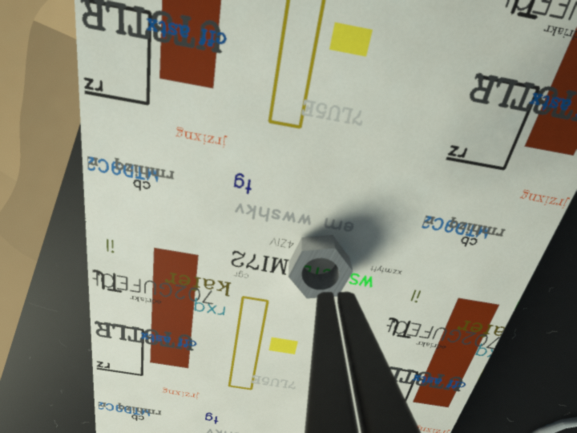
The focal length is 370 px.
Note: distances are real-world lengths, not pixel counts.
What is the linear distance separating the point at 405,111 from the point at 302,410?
5.31 inches

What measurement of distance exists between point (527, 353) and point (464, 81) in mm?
137

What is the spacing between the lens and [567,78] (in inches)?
4.32

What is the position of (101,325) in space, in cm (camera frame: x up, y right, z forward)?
(-4.4, -7.6, 15.2)

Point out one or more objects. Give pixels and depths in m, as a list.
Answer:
- book (307, 151): 0.121 m
- nut (324, 280): 0.135 m

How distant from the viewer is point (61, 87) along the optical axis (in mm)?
133

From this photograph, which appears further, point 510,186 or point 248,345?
point 248,345

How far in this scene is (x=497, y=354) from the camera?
177 millimetres

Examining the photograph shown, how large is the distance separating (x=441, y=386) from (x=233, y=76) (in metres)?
0.149

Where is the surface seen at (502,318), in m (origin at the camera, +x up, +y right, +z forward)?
(-0.040, 0.083, 0.145)

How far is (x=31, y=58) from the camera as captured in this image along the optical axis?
0.425 ft

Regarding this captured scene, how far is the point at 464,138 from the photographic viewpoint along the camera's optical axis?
11.8 cm

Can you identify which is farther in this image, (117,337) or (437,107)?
(117,337)

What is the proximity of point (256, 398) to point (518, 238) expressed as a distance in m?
0.125

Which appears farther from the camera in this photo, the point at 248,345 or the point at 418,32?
the point at 248,345

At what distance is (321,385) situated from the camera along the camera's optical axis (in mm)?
71

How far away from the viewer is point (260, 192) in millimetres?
127

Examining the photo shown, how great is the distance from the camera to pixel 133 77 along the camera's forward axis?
113 mm
